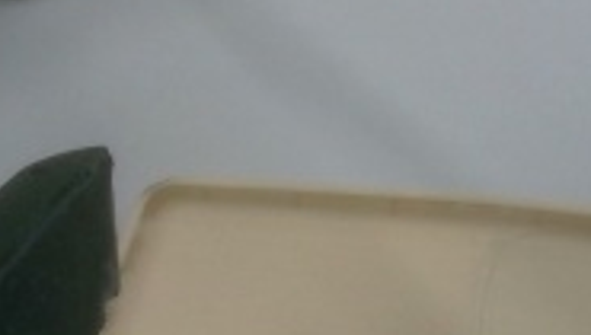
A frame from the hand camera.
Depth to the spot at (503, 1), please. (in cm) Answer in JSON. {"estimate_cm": 29.0}
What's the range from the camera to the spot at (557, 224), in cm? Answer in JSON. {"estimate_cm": 21.5}
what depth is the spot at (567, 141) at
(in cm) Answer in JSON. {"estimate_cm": 23.9}
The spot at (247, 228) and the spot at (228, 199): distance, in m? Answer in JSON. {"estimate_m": 0.013}
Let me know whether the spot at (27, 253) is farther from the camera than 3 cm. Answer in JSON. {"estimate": true}
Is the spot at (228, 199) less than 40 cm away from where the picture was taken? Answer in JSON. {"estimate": true}
